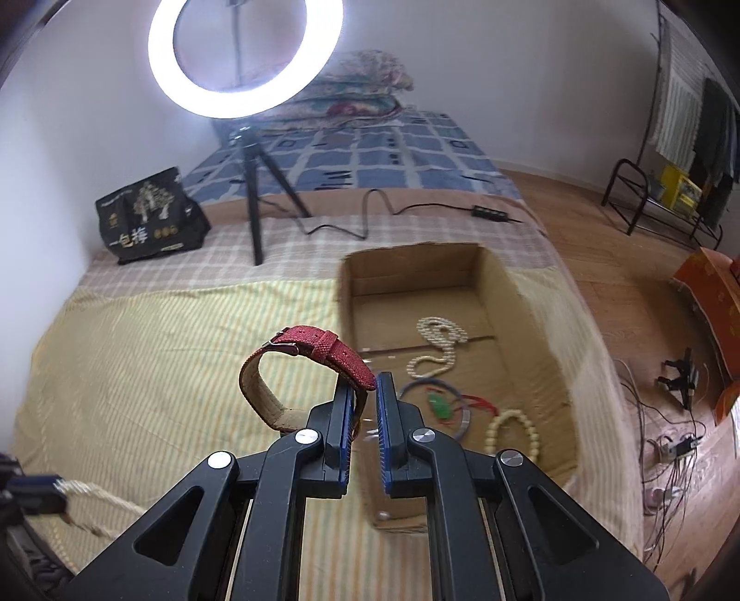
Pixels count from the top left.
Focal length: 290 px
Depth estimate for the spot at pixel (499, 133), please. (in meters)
1.268 m
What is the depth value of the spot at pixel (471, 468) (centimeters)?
6.8 cm
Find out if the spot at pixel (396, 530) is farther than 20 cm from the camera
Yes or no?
no
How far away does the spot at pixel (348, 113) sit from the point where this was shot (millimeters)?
889 mm
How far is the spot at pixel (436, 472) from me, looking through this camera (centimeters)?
6.3 cm
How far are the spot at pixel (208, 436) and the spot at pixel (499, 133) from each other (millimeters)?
1782 mm
